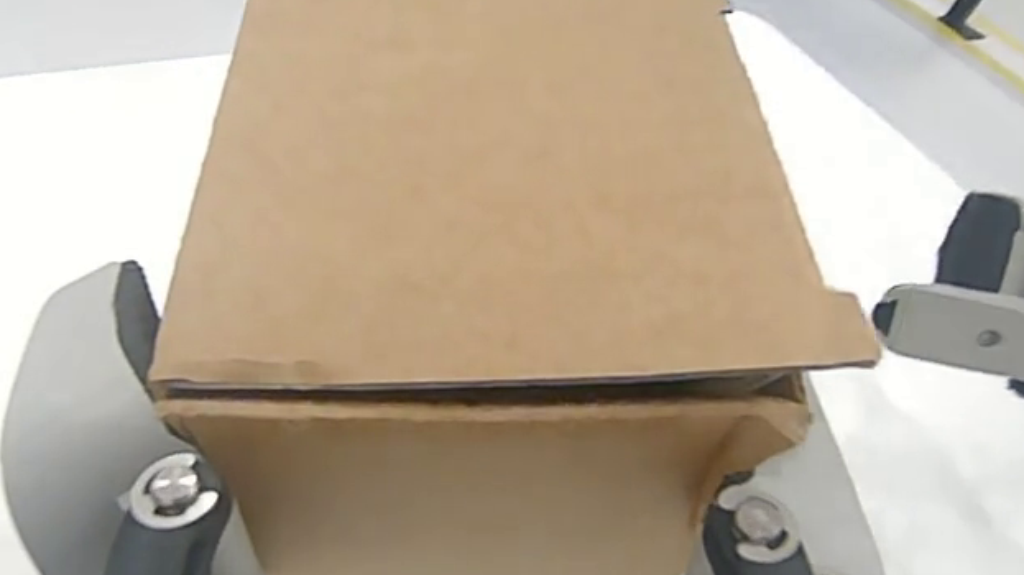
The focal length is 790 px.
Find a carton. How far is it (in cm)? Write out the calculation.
Pixel: (477, 265)
Endpoints: (166, 296), (846, 293)
Size in pixels = √((846 - 166)² + (296 - 293)²) = 680 px
Physical size ≈ 8.4 cm
Distance = focal length × physical size / size in pixels = 790 × 8.4 / 680 = 9.8 cm
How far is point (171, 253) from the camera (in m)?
0.310
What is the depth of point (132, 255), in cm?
30.4
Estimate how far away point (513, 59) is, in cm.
12.2
